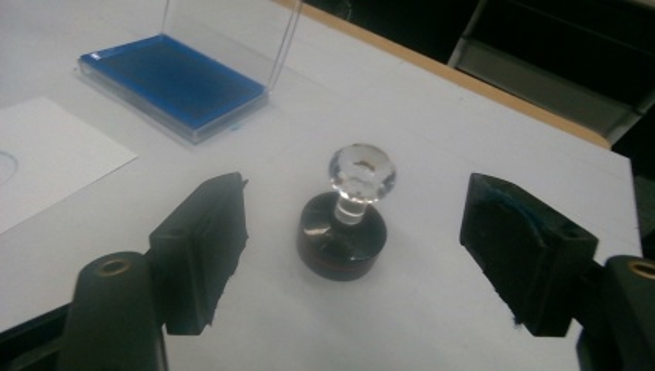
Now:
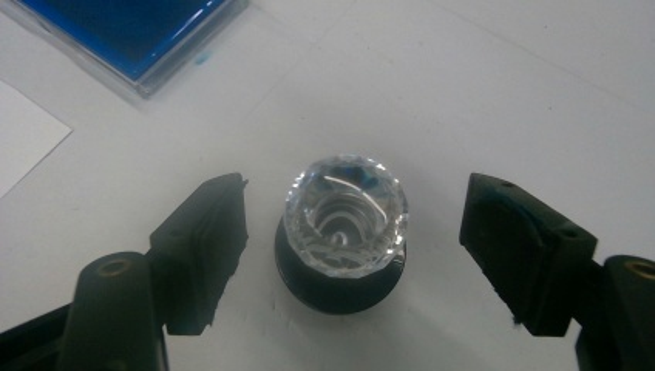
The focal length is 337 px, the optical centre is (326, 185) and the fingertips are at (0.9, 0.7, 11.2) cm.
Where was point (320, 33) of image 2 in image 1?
[317, 123]
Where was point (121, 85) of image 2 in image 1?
[179, 136]
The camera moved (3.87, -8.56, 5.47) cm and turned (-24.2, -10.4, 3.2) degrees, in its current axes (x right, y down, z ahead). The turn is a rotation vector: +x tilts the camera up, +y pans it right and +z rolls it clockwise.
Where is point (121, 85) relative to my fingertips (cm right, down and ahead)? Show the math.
Same point in image 1: (179, 136)
Lens distortion: small
With the camera's turn undone = (179, 136) rotated by (24.2, 10.4, -3.2) degrees = (224, -12)
Disparity in x = 224 - 121 = 103 px
Pixels from centre = 224 - 326 = -102 px
Depth = (focal length * move right - pixels from centre * move ahead) / disparity = (337 * 3.87 - (-102) * 5.47) / 103 = (1304.19 - (-557.94)) / 103 = 1862.13 / 103 = 18.1 cm
Right of the camera ~ -11.2 cm
Down from the camera ~ -5.4 cm
From the fingertips = (right, down, depth) - fingertips = (-11.2, -5.4, 18.1) - (0.9, 0.7, 11.2) = (-12.1, -6.1, 6.9) cm
Between the fingers? no
